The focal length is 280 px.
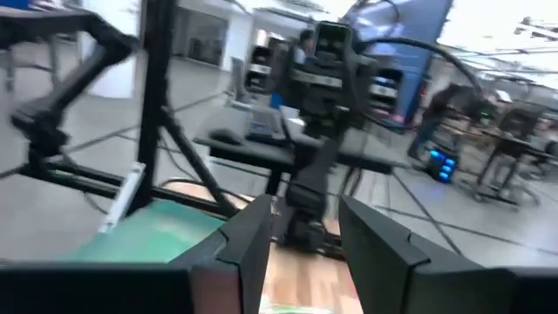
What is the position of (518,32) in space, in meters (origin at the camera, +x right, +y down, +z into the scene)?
(3.442, -1.801, 4.039)

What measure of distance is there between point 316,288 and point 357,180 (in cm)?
99.0

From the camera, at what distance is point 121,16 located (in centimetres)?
352.3

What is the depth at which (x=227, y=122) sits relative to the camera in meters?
1.199

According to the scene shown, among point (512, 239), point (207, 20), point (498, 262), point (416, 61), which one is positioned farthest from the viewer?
point (207, 20)

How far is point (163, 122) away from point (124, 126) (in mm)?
3114

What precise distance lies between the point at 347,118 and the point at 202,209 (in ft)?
1.343

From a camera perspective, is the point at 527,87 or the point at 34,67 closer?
the point at 34,67

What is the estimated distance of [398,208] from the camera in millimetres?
3155

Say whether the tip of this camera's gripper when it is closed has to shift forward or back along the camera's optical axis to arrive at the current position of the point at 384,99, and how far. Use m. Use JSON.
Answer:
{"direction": "forward", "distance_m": 0.229}

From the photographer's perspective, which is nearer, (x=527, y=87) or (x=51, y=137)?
(x=51, y=137)

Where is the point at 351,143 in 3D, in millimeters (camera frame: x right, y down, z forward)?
(301, -61, 1168)

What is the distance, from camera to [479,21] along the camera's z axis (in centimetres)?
405.3

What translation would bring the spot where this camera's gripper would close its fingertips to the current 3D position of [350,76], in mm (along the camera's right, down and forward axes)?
(70, -110, 206)

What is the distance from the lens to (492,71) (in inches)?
168.41

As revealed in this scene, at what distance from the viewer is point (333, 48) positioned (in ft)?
1.165

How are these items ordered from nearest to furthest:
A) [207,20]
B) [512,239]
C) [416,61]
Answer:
1. [416,61]
2. [512,239]
3. [207,20]

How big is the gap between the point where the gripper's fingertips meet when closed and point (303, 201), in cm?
48.9

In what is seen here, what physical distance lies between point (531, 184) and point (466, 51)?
2.684m

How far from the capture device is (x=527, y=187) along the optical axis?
185.91 inches

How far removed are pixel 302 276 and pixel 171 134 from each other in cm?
39.0

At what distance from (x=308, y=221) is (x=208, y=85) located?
16.380 feet

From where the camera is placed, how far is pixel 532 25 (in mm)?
3978

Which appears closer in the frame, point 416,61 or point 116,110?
point 416,61

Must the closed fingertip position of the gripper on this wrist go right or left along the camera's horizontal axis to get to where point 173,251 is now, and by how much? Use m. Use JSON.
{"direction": "left", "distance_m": 0.205}

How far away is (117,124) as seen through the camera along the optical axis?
3258 millimetres

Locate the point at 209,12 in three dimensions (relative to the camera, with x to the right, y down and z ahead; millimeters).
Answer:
(-1261, -2665, 5171)
